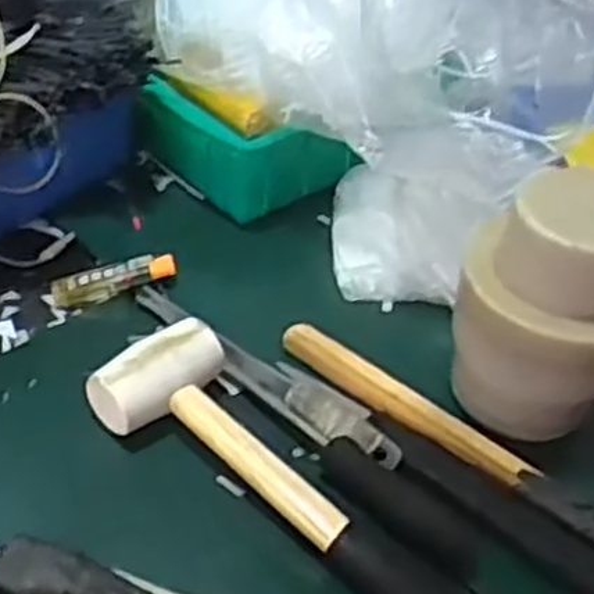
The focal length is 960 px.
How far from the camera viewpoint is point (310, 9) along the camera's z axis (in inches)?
25.58

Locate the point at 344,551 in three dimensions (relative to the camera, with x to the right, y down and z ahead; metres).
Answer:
(0.026, 0.138, 0.515)

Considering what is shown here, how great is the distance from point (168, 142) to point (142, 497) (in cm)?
33.5

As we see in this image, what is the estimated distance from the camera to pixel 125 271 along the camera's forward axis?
0.66m

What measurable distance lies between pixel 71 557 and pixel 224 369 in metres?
0.18

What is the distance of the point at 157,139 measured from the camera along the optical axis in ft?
2.63

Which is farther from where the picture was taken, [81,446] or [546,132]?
[546,132]

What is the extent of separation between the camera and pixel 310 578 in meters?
0.52

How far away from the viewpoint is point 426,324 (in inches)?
26.86

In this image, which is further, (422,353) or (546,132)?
(546,132)

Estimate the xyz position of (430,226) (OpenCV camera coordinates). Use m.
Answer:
(0.095, -0.049, 0.696)

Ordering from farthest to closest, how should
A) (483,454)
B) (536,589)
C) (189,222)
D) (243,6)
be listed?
(189,222), (243,6), (483,454), (536,589)

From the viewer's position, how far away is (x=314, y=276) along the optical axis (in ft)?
2.33

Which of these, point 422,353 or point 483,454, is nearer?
point 483,454

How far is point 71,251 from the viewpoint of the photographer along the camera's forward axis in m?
0.70

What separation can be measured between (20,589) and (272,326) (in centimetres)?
27.7

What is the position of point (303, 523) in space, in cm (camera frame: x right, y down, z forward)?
(0.3, 12.5, 52.3)

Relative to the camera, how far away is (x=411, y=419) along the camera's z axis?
0.58 meters

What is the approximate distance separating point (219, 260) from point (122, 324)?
0.11 m

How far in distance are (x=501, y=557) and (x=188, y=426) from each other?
7.52 inches

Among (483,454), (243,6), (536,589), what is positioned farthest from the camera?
(243,6)

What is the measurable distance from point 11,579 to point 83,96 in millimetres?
343

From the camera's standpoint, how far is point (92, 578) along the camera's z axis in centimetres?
46.0
